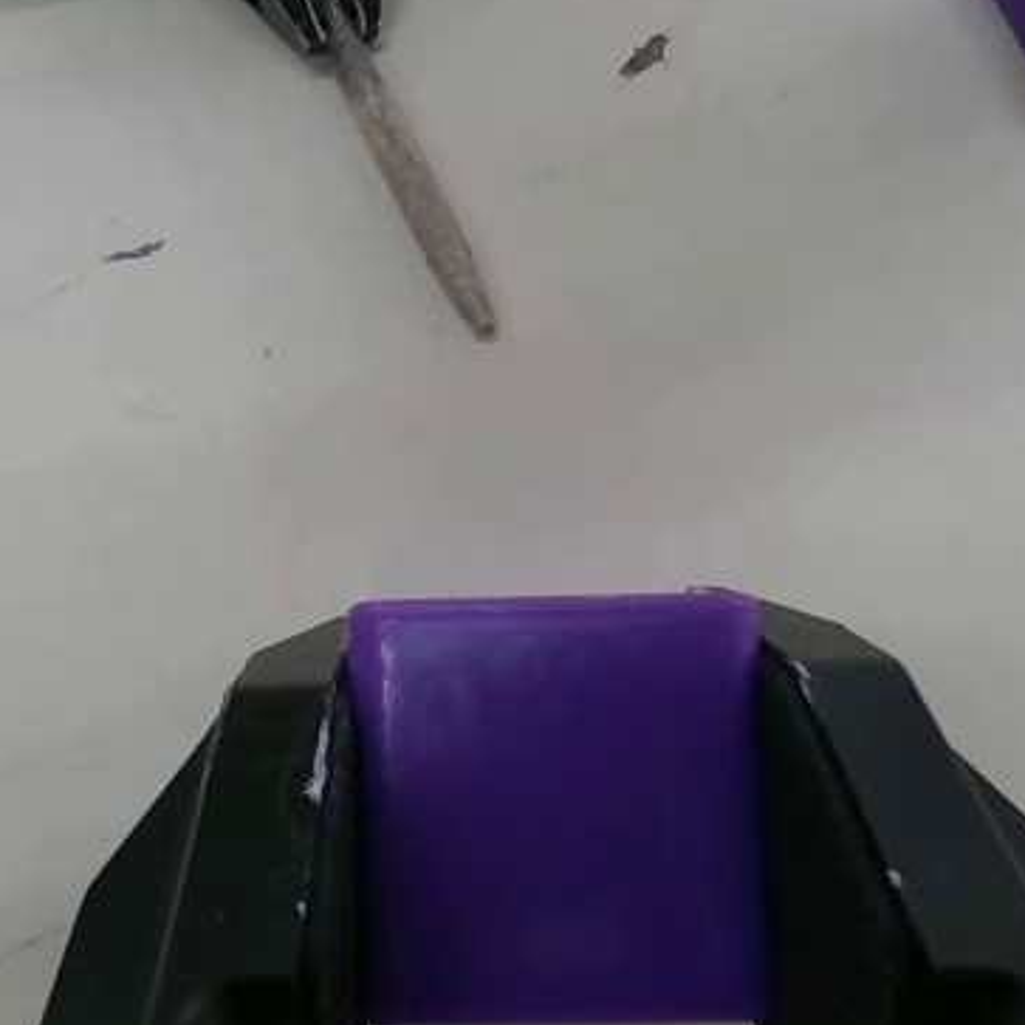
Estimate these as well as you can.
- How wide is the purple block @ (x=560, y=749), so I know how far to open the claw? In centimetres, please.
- 2.8 cm
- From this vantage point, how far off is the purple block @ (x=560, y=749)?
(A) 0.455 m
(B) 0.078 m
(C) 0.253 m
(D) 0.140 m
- (B) 0.078 m
